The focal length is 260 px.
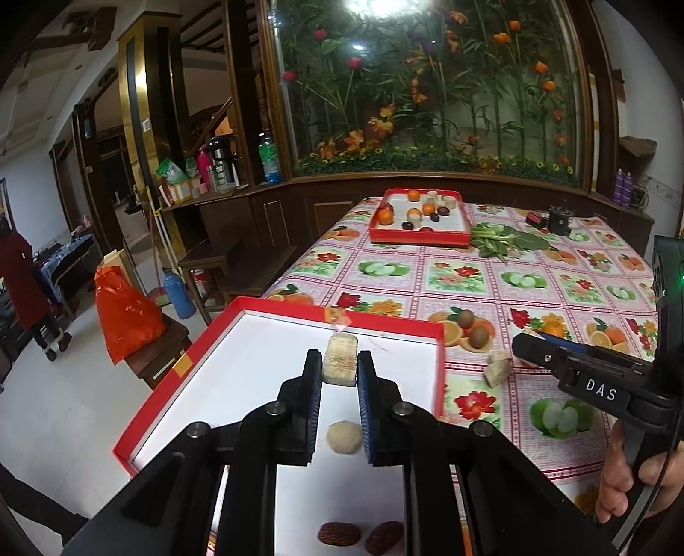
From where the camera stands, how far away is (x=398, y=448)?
2.51 inches

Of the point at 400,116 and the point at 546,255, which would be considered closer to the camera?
the point at 546,255

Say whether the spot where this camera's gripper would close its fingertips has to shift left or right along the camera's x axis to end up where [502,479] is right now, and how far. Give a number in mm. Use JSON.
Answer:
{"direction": "right", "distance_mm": 41}

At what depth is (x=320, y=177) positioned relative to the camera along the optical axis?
53.07 inches

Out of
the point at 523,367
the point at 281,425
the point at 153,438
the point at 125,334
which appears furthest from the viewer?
the point at 125,334

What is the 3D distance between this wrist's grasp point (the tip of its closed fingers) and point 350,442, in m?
0.090

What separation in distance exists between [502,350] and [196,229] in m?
2.192

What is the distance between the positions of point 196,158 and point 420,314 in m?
2.078

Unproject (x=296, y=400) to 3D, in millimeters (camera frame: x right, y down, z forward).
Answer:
(-14, 37, 83)

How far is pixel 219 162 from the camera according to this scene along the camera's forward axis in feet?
4.984

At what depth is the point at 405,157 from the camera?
1247mm

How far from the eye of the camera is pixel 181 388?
0.791 ft

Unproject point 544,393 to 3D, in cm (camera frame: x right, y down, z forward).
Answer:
(21.2, 10.7, 19.4)

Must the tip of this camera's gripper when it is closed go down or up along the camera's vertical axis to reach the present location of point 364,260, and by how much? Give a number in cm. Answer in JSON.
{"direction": "up", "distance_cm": 8.7}

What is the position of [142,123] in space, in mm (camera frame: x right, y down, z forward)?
(-1477, -1246, 1264)

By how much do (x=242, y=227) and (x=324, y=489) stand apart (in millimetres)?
1542

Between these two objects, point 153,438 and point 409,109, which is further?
point 409,109

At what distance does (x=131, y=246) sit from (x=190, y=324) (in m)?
2.805

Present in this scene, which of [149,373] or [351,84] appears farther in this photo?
[351,84]

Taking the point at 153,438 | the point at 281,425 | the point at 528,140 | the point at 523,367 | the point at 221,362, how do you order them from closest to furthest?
the point at 281,425 → the point at 153,438 → the point at 523,367 → the point at 221,362 → the point at 528,140

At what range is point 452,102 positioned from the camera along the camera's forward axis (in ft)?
3.330

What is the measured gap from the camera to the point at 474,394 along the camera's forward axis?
8.62 inches

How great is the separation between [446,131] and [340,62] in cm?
68.2

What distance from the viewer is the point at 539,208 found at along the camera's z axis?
1.058 metres

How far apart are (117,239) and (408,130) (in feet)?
11.529

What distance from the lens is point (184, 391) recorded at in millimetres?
241

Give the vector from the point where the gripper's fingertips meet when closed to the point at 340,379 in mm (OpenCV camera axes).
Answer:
(1, 6, -17)
